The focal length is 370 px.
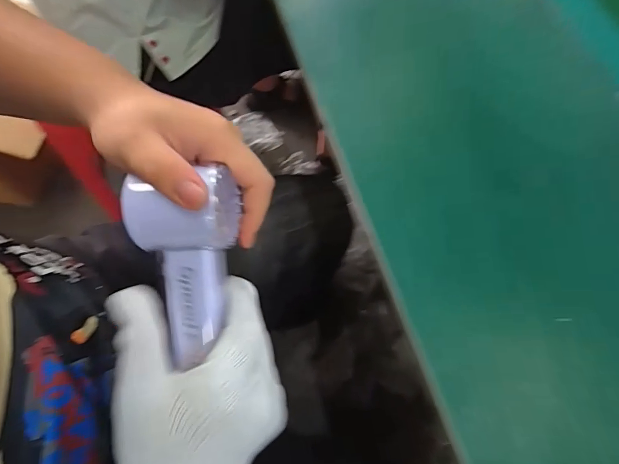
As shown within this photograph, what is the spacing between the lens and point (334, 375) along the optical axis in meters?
0.891

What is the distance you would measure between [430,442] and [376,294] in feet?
1.107

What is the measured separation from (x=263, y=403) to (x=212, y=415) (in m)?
0.037

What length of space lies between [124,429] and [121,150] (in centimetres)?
16.8

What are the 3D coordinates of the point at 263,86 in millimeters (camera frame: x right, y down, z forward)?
(-145, -461, 1186)

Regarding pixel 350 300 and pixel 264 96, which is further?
pixel 264 96

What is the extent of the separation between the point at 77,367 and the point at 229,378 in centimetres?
14.0

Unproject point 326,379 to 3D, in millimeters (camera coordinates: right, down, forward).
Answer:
(40, 351, 892)

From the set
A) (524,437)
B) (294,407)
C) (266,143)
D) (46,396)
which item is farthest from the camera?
(266,143)

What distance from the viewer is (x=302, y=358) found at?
2.956 ft

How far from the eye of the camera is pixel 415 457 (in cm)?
81.1

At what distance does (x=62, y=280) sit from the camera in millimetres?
308

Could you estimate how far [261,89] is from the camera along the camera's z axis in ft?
3.909

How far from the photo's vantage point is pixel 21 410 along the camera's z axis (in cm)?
24.0

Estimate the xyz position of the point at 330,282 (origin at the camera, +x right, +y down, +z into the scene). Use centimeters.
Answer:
(5.4, 13.0, 95.7)

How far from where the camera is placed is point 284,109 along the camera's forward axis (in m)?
1.191

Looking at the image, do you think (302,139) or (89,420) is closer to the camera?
(89,420)

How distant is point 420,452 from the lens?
32.01 inches

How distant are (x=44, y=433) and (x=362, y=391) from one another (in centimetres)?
73.6

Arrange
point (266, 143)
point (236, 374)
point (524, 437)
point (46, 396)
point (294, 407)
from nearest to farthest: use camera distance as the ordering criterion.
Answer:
1. point (236, 374)
2. point (46, 396)
3. point (524, 437)
4. point (294, 407)
5. point (266, 143)

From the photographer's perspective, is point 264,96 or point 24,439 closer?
point 24,439

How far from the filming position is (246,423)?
230 mm

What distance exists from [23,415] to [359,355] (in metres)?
0.741
